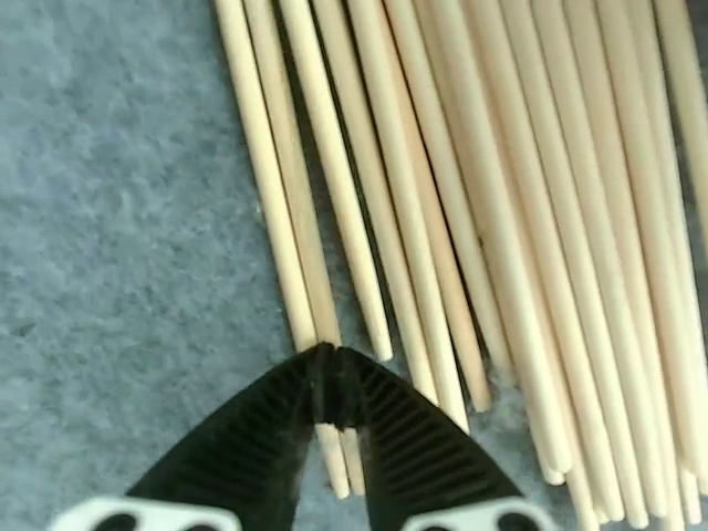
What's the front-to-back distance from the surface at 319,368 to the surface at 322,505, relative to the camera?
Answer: 2.3 centimeters.
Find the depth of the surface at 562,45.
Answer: Close to 10.7 centimeters.
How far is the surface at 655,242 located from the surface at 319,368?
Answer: 8.2 centimeters
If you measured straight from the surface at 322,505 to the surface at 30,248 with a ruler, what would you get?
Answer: About 9.7 centimeters, straight-line.
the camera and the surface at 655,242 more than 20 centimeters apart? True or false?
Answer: False
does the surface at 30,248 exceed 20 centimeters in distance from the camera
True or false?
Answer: False
